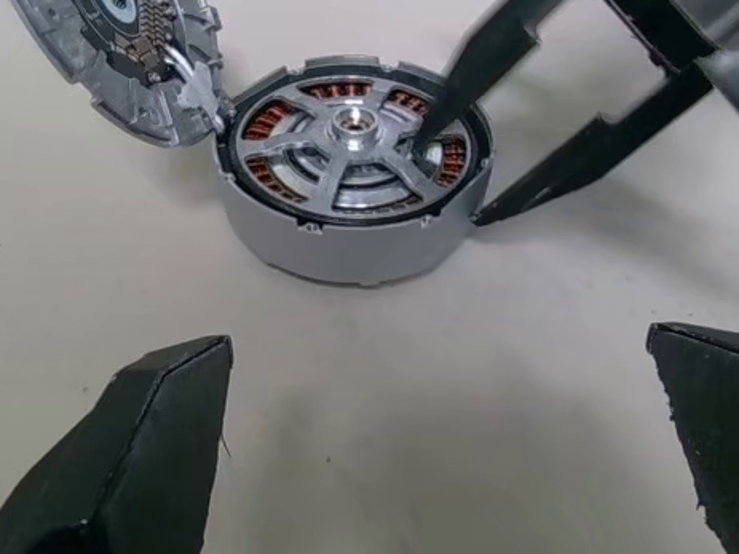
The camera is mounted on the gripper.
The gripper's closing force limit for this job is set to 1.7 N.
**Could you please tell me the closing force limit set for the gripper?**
1.7 N

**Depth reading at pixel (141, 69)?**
Roughly 0.179 meters

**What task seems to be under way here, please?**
A gripper seems to be grasping the rim of an opened motor-like device, perhaps to handle or take it apart.

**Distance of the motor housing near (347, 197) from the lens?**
Roughly 0.189 meters

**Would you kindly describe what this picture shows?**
A black two-fingered gripper reaches for an opened round grey device with copper windings on a pale surface, with its attached cover beside it and two dark fingers in the foreground.

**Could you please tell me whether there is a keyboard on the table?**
No, there isn't.

